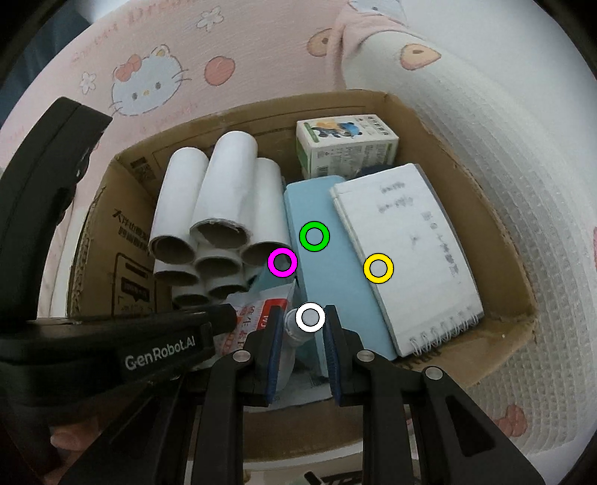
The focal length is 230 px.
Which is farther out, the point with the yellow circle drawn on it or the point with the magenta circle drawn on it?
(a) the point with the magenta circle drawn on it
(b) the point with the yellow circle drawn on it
(a) the point with the magenta circle drawn on it

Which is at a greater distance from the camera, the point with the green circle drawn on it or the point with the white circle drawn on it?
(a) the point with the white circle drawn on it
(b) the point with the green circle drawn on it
(b) the point with the green circle drawn on it

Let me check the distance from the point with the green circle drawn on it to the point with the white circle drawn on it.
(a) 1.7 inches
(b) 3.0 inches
(b) 3.0 inches

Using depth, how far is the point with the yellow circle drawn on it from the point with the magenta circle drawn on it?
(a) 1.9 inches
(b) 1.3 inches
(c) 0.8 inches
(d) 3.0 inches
(d) 3.0 inches

